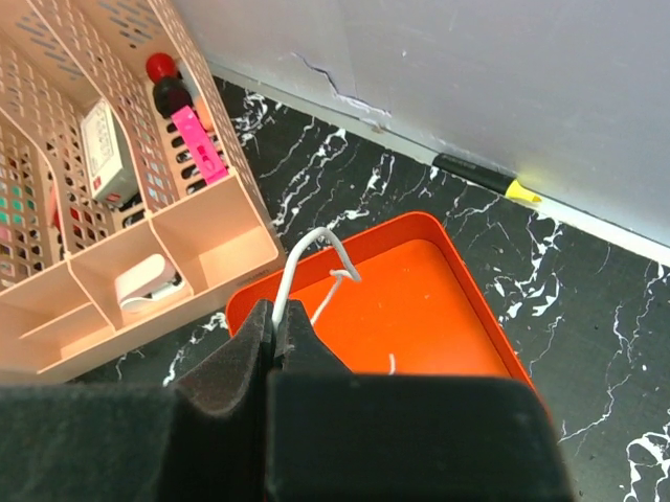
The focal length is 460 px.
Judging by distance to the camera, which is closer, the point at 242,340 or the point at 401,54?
the point at 242,340

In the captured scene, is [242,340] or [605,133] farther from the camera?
[605,133]

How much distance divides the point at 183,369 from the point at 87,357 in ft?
0.288

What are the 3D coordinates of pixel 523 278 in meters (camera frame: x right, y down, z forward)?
(0.152, 0.023, 0.379)

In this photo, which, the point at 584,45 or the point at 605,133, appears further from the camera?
the point at 605,133

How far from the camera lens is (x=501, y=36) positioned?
0.308 metres

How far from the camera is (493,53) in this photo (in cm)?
32.3

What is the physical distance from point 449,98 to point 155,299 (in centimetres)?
30.7

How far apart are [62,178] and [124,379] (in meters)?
0.206

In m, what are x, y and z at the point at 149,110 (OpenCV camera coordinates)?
(-0.217, -0.164, 0.515)

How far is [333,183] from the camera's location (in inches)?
17.64

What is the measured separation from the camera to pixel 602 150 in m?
0.339

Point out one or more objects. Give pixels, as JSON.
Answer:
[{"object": "white cable", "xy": [288, 274]}]

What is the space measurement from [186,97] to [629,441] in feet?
1.666

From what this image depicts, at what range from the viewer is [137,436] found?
0.099 ft

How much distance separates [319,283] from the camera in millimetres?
406

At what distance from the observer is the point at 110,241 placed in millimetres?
363

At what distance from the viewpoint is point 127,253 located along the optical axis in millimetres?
374
